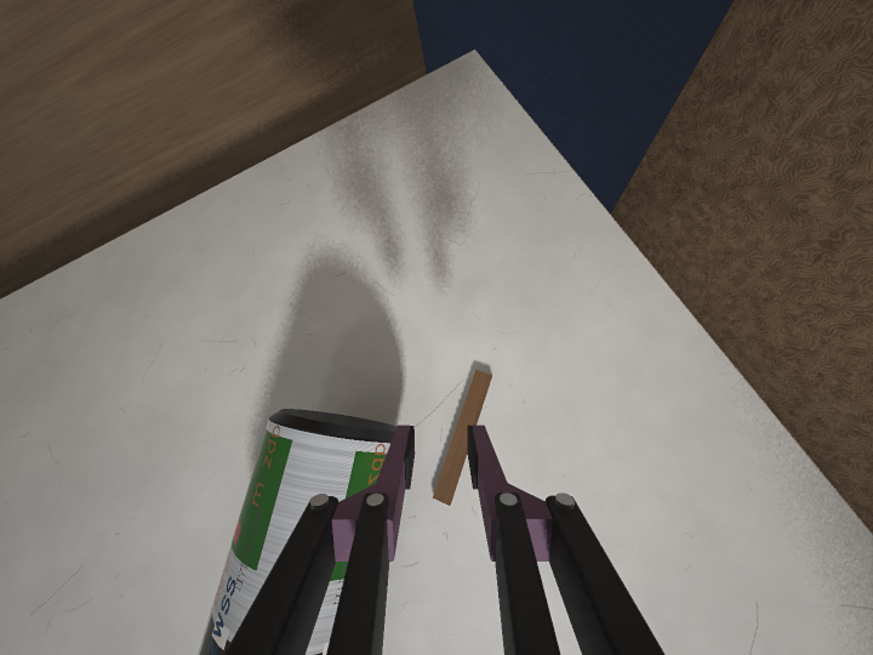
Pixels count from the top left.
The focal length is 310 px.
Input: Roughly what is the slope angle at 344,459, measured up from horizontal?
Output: Approximately 32 degrees
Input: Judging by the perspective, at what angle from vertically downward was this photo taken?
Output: Approximately 19 degrees
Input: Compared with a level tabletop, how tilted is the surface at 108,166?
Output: Approximately 90 degrees
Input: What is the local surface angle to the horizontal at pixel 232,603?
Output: Approximately 19 degrees
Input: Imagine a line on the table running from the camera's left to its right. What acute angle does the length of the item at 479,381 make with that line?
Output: Approximately 69 degrees
